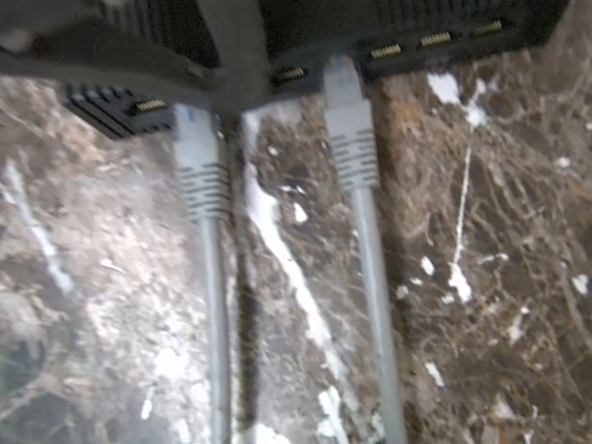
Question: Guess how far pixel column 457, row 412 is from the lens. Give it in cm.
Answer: 12.6 cm.

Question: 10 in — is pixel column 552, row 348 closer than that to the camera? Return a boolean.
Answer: True

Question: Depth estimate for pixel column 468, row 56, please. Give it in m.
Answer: 0.138 m.

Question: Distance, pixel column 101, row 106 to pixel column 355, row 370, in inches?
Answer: 4.0 in.

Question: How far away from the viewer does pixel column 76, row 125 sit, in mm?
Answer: 161 mm.

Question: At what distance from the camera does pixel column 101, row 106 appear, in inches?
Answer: 5.3 in.

